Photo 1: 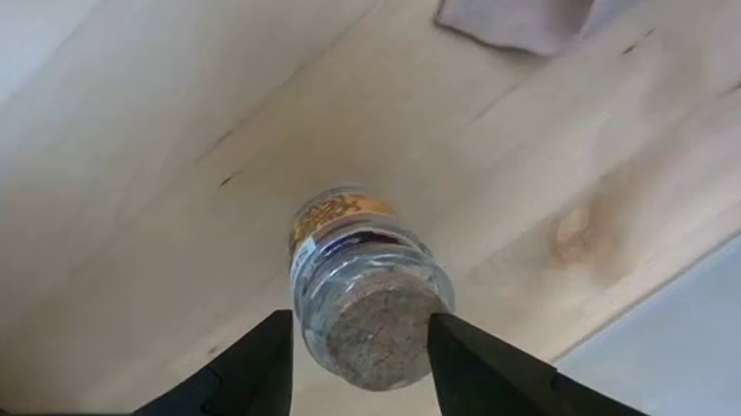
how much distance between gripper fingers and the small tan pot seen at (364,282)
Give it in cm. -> roughly 1.4 cm
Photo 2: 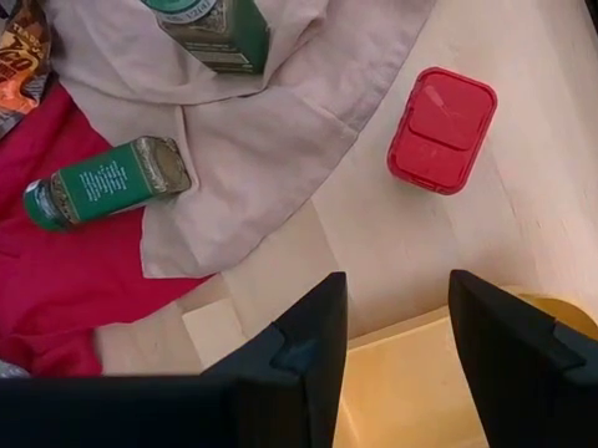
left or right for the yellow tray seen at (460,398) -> right
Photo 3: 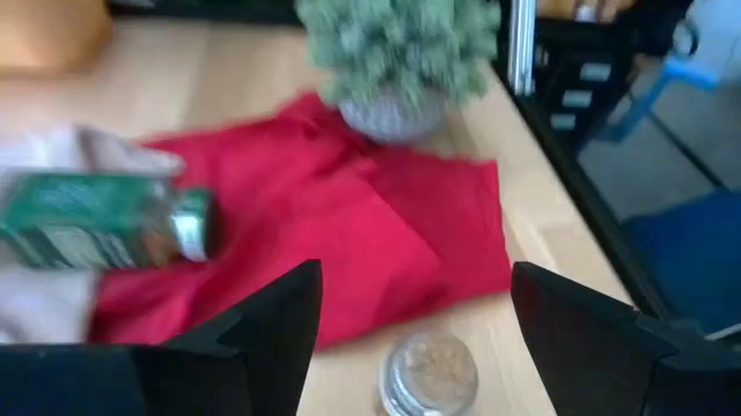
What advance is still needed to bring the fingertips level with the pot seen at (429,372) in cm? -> roughly 2.0 cm
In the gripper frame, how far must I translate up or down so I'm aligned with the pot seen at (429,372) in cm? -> 5.4 cm down
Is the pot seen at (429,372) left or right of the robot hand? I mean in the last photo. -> right
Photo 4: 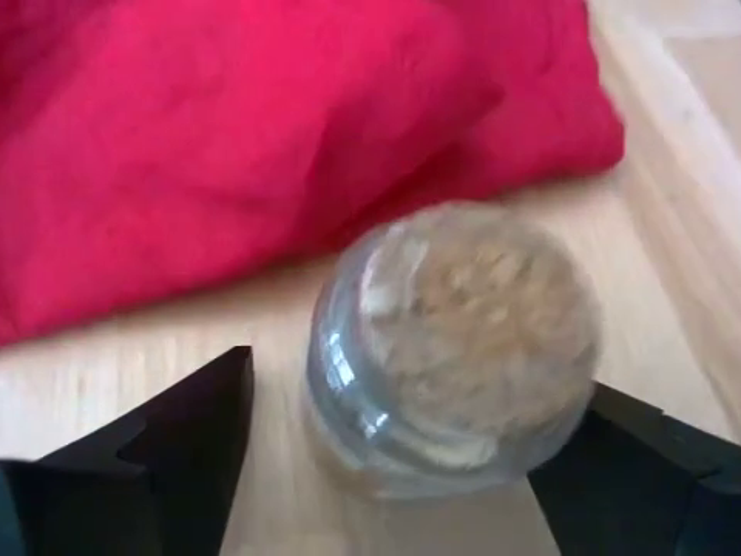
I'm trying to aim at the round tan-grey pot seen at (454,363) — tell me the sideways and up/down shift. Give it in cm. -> 0.7 cm right; 2.4 cm up
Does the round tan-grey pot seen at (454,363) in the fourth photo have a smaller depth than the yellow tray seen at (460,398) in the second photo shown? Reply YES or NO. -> YES
